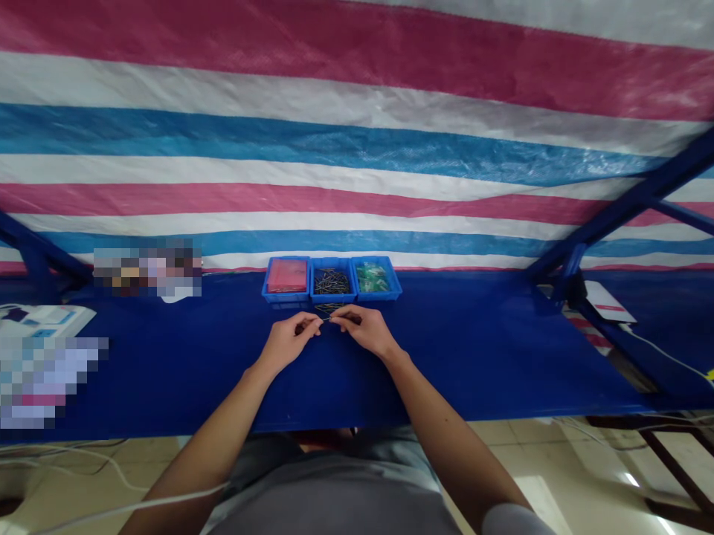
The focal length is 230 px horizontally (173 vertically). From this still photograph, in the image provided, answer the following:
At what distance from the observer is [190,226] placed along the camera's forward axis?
0.456 m

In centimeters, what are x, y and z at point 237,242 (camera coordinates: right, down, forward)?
(-27.2, -7.5, 50.9)

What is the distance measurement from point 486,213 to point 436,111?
28.9 cm

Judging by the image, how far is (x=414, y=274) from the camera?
2.097ft

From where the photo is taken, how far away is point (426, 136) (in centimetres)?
36.2

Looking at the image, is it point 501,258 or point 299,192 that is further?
point 501,258

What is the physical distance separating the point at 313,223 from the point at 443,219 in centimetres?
29.1

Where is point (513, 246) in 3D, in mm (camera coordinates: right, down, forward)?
(380, -67, 592)

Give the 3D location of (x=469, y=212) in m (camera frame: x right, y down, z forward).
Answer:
(0.239, -0.156, 0.514)

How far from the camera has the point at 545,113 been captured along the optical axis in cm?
32.3

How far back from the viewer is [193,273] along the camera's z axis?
48.4 centimetres

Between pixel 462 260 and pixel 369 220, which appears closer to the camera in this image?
pixel 369 220

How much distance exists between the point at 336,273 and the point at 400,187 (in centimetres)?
28.8

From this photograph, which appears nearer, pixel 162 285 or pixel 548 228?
pixel 162 285

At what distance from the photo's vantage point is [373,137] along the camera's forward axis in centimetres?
35.6

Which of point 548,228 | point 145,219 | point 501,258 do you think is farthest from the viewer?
point 501,258

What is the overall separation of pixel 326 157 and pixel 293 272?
30.6 centimetres

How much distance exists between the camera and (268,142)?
1.172 feet

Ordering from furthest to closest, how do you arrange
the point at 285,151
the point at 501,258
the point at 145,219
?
the point at 501,258 → the point at 145,219 → the point at 285,151

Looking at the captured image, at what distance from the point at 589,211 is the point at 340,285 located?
1.801 feet

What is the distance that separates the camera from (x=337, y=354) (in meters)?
0.420

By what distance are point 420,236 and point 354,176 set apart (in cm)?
24.6

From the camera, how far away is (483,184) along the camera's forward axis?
42.0 cm
